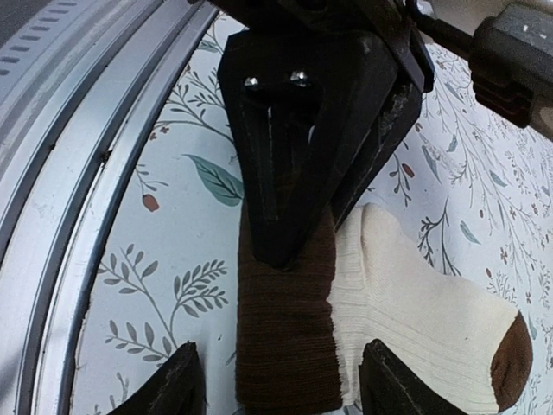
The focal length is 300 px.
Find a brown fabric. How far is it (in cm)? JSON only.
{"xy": [287, 363], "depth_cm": 8.2}
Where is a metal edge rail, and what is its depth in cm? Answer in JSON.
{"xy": [41, 237], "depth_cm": 9.2}
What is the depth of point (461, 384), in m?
0.13
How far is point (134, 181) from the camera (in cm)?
11.7
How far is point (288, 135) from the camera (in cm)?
11.3
